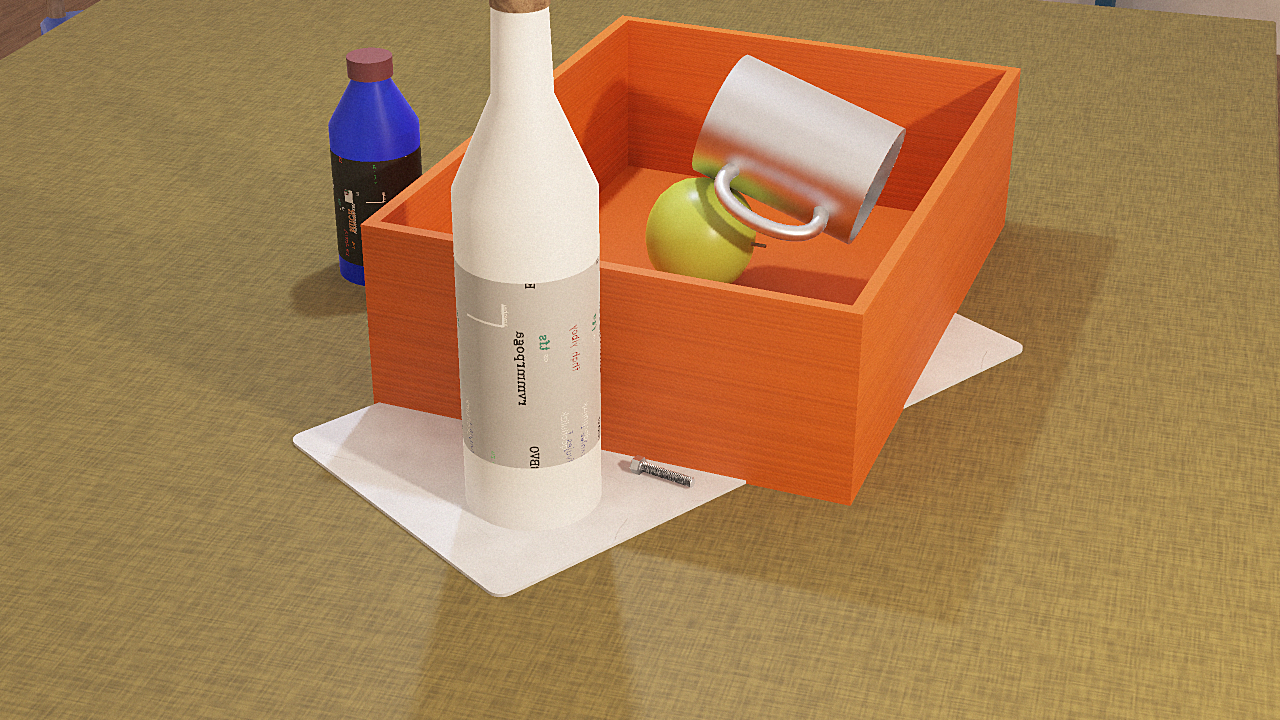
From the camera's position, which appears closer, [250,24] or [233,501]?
[233,501]

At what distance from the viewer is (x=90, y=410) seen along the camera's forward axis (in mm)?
1151

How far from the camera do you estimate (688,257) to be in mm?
1240

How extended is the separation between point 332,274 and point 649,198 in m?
0.251

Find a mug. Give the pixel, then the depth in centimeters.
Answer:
[794,153], 120.6 centimeters

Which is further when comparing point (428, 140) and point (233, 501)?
point (428, 140)

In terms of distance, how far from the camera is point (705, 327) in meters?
1.044

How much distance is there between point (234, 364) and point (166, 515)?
0.563ft

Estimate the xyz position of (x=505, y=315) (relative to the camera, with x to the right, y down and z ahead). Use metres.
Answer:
(-0.069, -0.023, 0.973)

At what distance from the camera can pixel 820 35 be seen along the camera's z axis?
5.731 ft

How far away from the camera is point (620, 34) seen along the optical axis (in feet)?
4.617

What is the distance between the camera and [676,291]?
1.041 metres

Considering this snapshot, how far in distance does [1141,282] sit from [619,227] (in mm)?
367

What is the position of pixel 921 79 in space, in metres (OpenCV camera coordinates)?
(0.200, -0.199, 1.352)

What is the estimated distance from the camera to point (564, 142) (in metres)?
0.953

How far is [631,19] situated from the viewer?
4.652 feet

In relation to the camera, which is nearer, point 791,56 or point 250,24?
point 791,56

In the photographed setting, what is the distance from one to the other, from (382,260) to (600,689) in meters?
0.314
